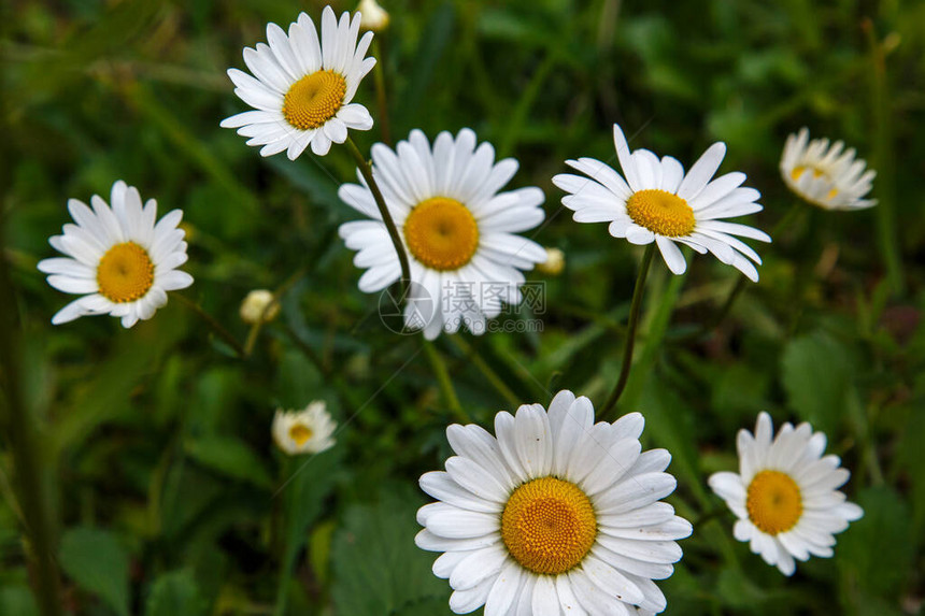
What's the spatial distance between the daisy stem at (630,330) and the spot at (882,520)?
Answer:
4 in
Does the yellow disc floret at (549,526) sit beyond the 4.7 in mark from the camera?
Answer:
Yes
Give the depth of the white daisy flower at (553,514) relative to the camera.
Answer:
8 in
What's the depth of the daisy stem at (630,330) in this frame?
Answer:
9 in
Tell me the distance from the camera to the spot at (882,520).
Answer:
11 in
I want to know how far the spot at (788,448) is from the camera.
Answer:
10 in
